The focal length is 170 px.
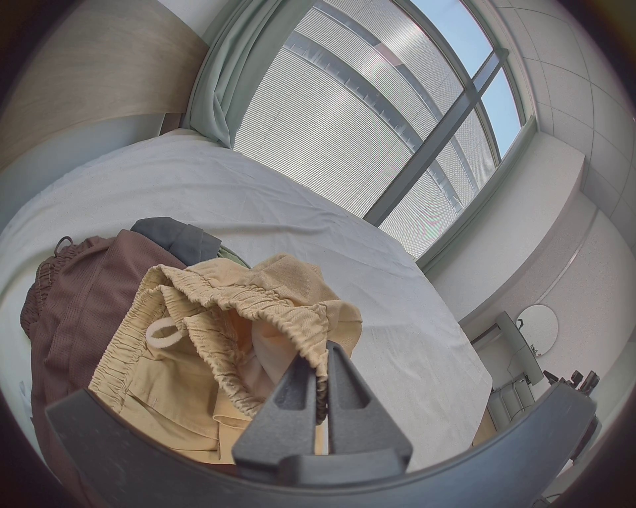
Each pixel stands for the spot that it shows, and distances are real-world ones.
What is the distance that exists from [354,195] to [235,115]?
103.9 cm

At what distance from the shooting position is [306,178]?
46.14 inches

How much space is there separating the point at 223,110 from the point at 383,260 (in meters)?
1.159

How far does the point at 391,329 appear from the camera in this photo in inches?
17.48

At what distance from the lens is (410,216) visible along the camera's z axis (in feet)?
5.038

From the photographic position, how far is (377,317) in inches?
17.71

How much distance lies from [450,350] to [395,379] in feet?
1.500

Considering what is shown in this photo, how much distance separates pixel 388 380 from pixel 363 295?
0.802ft

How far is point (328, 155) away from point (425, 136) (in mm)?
902

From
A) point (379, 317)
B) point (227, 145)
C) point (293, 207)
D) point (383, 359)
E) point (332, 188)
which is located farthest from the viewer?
point (332, 188)

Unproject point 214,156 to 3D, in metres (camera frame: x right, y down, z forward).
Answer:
(-0.453, -0.433, 0.623)

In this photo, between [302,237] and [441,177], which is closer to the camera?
[302,237]

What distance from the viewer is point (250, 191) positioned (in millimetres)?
563

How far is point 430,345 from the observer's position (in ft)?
1.621

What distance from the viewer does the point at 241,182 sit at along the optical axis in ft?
1.907

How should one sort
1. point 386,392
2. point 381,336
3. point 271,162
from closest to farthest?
point 386,392, point 381,336, point 271,162

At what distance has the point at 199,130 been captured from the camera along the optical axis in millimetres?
663

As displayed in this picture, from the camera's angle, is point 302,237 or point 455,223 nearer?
point 302,237

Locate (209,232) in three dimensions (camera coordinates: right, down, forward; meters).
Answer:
(-0.221, -0.045, 0.313)

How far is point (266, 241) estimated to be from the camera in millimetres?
416

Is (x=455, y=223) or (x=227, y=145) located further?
(x=455, y=223)

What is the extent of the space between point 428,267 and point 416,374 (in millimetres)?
1874

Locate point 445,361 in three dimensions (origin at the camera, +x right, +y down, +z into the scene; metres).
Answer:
(0.468, 0.391, 0.470)
